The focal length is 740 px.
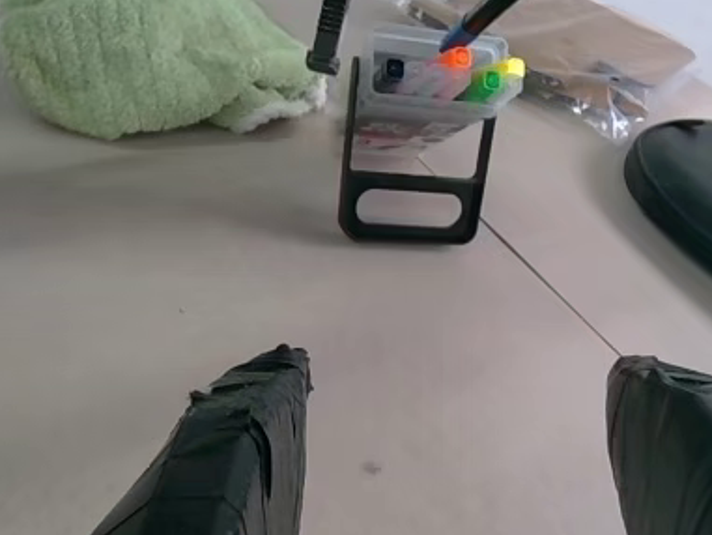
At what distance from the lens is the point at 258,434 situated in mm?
73

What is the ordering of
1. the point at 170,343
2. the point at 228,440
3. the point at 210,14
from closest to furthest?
the point at 228,440 < the point at 170,343 < the point at 210,14

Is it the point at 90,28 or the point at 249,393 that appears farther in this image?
the point at 90,28

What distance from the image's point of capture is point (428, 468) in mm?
291

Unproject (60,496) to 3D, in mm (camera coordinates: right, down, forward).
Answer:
(-102, 79, 252)

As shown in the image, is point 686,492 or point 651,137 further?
point 651,137

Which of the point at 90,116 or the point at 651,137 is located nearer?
the point at 90,116

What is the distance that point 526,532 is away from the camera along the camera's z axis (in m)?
0.276

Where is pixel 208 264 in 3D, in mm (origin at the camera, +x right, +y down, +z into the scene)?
(-72, -1, 364)

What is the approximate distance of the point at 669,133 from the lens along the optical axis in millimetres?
533

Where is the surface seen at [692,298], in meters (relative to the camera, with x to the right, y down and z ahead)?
(0.200, 0.018, 0.430)

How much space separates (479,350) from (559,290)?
79 mm

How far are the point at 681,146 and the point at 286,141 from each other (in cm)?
27.6

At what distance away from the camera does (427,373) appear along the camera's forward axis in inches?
13.23

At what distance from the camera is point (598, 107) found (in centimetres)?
58.2

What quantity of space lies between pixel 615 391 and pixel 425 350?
0.818 feet

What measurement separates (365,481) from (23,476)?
123 millimetres

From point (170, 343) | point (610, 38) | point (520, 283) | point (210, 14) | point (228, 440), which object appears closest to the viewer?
point (228, 440)

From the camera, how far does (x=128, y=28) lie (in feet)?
1.378

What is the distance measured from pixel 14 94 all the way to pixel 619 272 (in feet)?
1.225

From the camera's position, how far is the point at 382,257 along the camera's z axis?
1.306ft

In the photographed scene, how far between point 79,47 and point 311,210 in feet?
0.501

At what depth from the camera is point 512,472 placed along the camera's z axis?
298 millimetres
